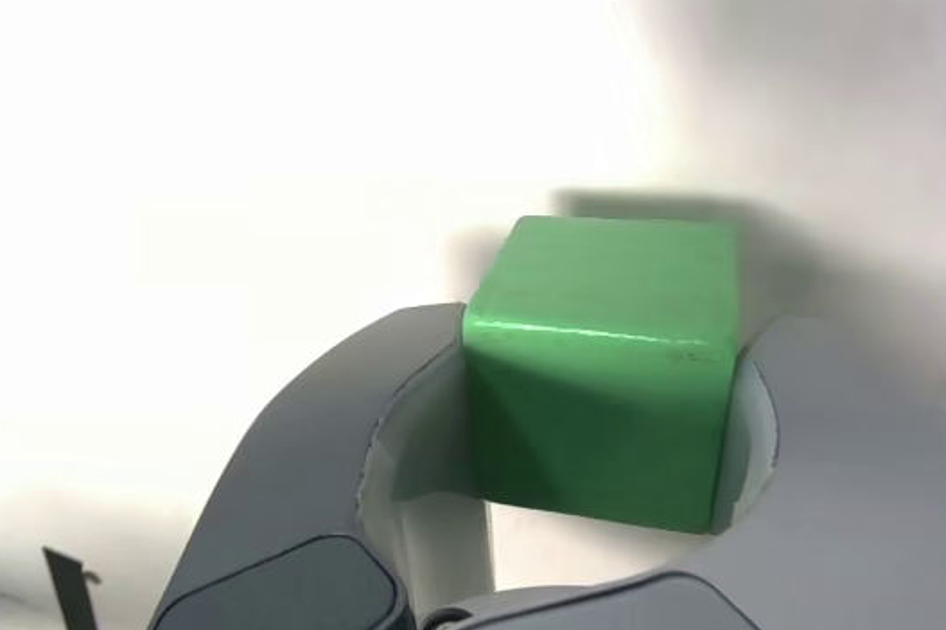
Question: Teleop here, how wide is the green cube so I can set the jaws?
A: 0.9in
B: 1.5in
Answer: B

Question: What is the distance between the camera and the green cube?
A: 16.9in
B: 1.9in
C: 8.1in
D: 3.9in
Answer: D

